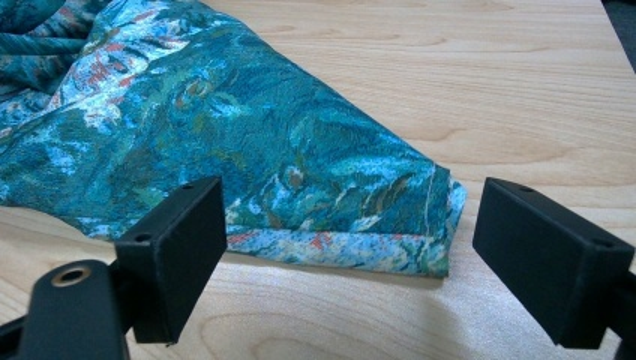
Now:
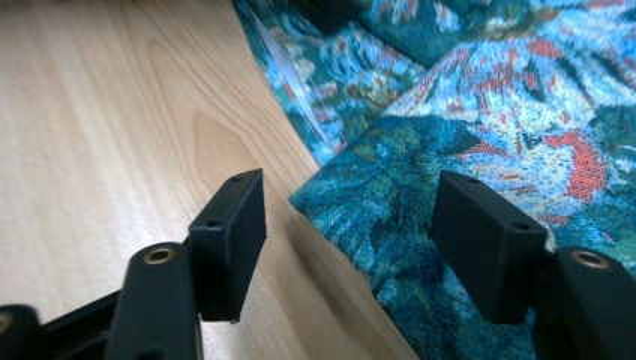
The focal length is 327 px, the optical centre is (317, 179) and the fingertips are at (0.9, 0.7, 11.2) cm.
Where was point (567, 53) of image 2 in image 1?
[127, 44]
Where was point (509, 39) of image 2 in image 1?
[96, 50]
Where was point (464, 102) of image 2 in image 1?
[86, 93]
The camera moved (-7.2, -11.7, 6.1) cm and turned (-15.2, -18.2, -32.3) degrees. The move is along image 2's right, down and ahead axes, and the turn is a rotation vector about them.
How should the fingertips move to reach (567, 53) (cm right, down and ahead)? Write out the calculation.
Match in image 1: (127, 44)
Lens distortion: small
Corrected for the turn = (127, 44) rotated by (15.2, 18.2, 32.3) degrees = (352, -115)
Parallax in x = 352 - 567 = -215 px
Pixels from centre = 352 - 317 = 35 px
Depth = (focal length × move right - pixels from centre × move ahead) / parallax = (327 × (-7.2) - 35 × 6.1) / (-215) = (-2354.4 - 213.5) / (-215) = -2567.9 / (-215) = 11.9 cm
Right of the camera ≈ 9.2 cm
Down from the camera ≈ -4.7 cm
From the fingertips = (right, down, depth) - fingertips = (9.2, -4.7, 11.9) - (0.9, 0.7, 11.2) = (8.3, -5.4, 0.7) cm
Between the fingers? no
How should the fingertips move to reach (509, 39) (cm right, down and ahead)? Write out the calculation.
Match in image 1: (96, 50)
Lens distortion: small
Corrected for the turn = (96, 50) rotated by (15.2, 18.2, 32.3) degrees = (321, -120)
Parallax in x = 321 - 509 = -188 px
Pixels from centre = 321 - 317 = 4 px
Depth = (focal length × move right - pixels from centre × move ahead) / parallax = (327 × (-7.2) - 4 × 6.1) / (-188) = (-2354.4 - 24.4) / (-188) = -2378.8 / (-188) = 12.7 cm
Right of the camera = (x - centre x) × depth / focal length = (509 - 317) × 12.7 / 327 = 7.5 cm
Down from the camera = (y - centre y) × depth / focal length = (39 - 179) × 12.7 / 327 = -5.4 cm
From the fingertips = (right, down, depth) - fingertips = (7.5, -5.4, 12.7) - (0.9, 0.7, 11.2) = (6.6, -6.1, 1.5) cm
Between the fingers? no
